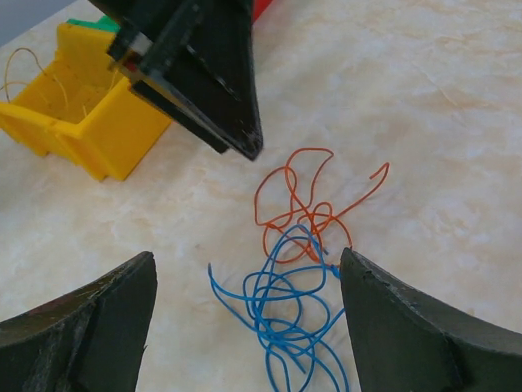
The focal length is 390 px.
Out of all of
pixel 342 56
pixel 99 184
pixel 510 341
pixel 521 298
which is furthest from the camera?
pixel 342 56

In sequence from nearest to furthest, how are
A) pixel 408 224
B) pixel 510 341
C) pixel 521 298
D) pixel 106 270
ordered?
pixel 510 341, pixel 521 298, pixel 408 224, pixel 106 270

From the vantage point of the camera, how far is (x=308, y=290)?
11.19 inches

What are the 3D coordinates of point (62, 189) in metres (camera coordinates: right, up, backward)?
(-0.197, 0.006, -0.386)

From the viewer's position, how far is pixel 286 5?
0.501 meters

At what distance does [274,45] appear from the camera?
45.8 centimetres

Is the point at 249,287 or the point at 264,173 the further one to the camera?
the point at 264,173

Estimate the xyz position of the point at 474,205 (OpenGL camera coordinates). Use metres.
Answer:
(0.164, -0.007, -0.300)

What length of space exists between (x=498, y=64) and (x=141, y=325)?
0.406 metres

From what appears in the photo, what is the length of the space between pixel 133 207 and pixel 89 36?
179 mm

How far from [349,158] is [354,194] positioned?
3.9 cm

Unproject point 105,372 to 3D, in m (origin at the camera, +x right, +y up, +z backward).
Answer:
(-0.039, -0.044, -0.096)

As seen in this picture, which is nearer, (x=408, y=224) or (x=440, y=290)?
(x=440, y=290)

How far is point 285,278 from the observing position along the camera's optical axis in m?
0.292

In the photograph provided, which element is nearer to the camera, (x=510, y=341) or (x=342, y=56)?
(x=510, y=341)

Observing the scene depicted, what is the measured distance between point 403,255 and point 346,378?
0.097m

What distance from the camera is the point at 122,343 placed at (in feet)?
0.354

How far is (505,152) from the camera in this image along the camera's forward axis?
322 millimetres

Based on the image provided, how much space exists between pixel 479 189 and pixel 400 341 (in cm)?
26.0

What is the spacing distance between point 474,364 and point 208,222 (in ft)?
0.930

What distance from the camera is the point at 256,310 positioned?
27.6 cm

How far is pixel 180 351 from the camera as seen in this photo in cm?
27.4

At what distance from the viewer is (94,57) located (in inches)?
16.27
